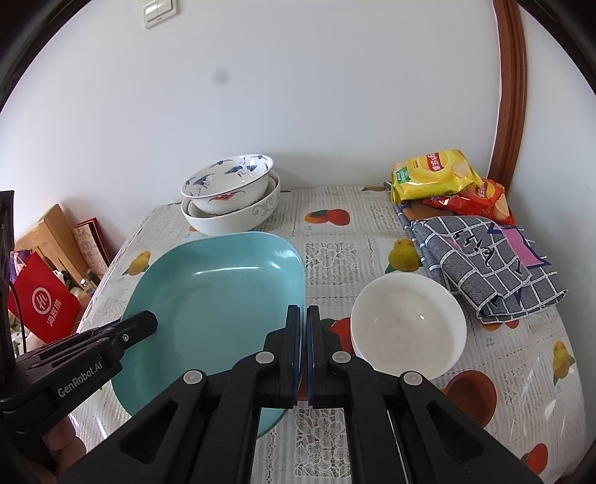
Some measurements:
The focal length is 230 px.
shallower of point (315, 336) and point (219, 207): point (315, 336)
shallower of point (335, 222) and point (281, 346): point (281, 346)
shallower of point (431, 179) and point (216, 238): point (216, 238)
